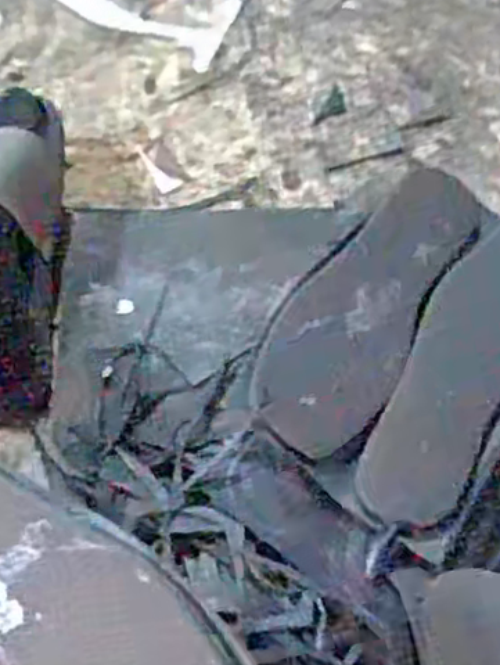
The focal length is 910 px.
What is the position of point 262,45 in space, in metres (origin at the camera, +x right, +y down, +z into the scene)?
(0.010, -0.252, 0.828)

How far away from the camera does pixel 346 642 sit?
21.37 inches

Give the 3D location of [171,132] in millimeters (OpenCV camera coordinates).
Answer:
(-69, -171, 795)

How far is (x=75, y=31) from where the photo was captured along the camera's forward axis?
833mm

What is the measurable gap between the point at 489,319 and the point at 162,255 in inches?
10.01

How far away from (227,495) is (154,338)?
0.149m

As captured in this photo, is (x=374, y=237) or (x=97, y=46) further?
(x=97, y=46)

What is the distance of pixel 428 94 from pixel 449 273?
216 millimetres

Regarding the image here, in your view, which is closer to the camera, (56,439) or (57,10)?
(56,439)

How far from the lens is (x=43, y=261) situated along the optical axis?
0.689 m

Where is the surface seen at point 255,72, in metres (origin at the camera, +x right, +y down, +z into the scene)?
(0.004, -0.225, 0.814)

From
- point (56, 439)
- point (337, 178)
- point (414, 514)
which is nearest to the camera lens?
point (414, 514)

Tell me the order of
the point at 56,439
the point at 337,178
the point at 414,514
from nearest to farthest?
the point at 414,514, the point at 56,439, the point at 337,178

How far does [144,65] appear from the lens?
82.2 centimetres

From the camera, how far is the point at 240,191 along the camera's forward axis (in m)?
0.773

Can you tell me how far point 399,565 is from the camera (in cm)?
56.6

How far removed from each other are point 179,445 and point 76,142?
0.295 m

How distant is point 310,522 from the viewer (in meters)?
0.588

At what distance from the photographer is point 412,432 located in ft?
1.998

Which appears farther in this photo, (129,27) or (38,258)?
(129,27)

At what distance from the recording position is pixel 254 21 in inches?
32.95

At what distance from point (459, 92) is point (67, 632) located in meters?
0.667

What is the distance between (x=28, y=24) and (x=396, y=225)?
390 millimetres
